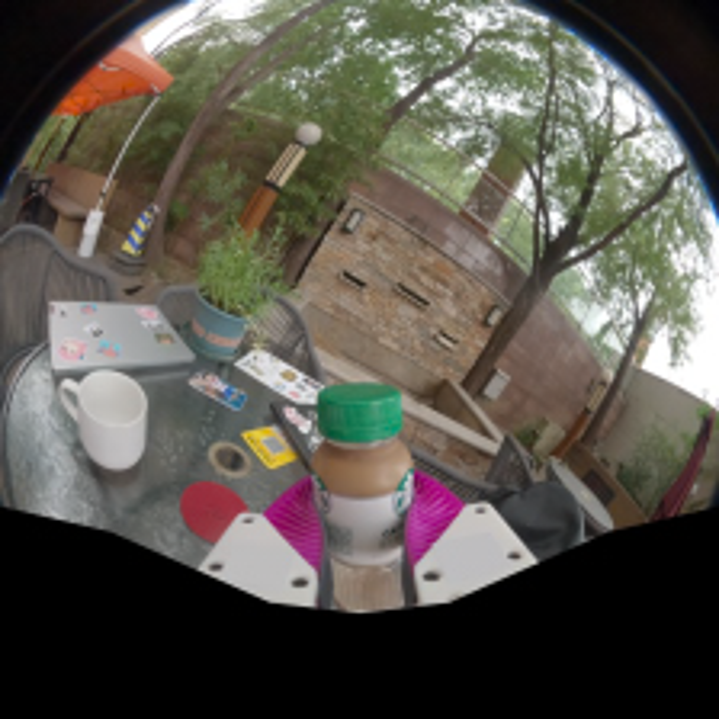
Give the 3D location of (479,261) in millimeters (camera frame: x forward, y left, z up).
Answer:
(3439, -1649, 1317)

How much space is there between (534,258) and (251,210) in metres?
3.44

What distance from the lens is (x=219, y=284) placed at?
19.18 inches

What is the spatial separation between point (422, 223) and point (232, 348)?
3.33 metres

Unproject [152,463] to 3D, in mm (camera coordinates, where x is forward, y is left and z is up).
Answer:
(249, 249, -128)

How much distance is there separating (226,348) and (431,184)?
141.21 inches

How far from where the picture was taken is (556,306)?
371.1 centimetres

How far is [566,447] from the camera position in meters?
3.18

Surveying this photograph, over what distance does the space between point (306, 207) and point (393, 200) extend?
1.26m

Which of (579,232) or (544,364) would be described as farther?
(544,364)

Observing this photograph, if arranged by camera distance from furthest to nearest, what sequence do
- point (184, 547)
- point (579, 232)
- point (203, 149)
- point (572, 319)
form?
1. point (572, 319)
2. point (579, 232)
3. point (203, 149)
4. point (184, 547)

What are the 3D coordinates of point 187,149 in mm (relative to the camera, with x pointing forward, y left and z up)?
(1857, 1821, 2213)

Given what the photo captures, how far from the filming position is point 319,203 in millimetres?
2400

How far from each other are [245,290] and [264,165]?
2919 millimetres

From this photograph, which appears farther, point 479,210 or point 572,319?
point 572,319

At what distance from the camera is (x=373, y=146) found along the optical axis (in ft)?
7.05

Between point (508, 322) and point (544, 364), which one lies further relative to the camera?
point (544, 364)

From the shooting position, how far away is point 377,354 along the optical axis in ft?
11.80

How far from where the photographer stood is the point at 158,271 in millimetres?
2567

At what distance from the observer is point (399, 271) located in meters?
3.27

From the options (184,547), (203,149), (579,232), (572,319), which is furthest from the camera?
(572,319)

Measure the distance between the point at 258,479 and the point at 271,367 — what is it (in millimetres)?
356

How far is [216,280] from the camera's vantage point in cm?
48.2
